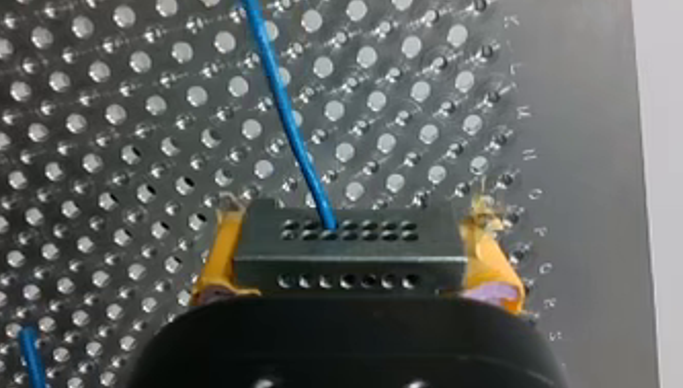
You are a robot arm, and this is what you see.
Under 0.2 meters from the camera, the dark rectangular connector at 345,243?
Yes
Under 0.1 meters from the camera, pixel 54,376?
No
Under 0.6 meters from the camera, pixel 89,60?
Yes
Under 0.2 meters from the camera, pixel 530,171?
No
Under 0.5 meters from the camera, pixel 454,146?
Yes
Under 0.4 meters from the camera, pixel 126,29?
Yes
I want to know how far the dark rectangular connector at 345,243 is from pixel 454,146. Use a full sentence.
The Euclidean distance from the dark rectangular connector at 345,243 to pixel 454,146 measures 0.179 meters.
